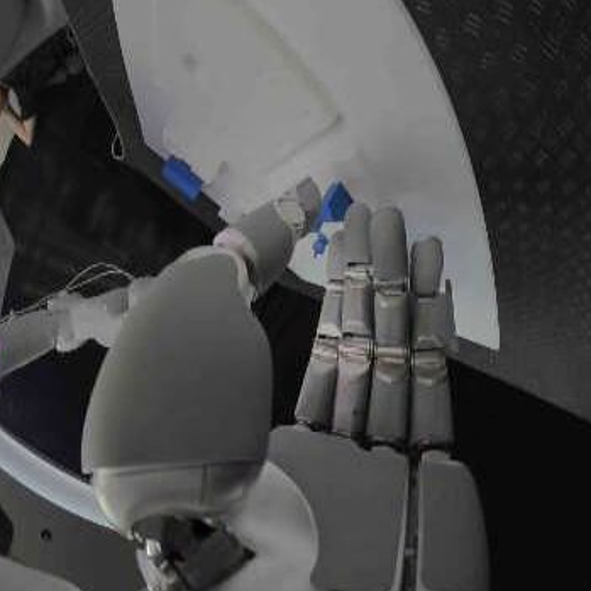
When pixel (334, 148) and pixel (373, 104) are compared by distance to the camera, the closer is pixel (373, 104).
From the lens, the peg located at (336, 198) is about 5.3 inches away.
As for pixel (468, 102) and pixel (312, 148), the farther away is pixel (312, 148).
The estimated depth of pixel (344, 102) from the camera is 3.8 inches.
The camera is separated from pixel (200, 61) by 4.1 inches.
A straight line from pixel (312, 148) to the peg located at (336, 198) would be 1.2 inches long.
The z-distance from the camera to pixel (464, 322) is 7.3 inches.
Pixel (334, 148) and pixel (344, 102) are 1.1 inches apart.
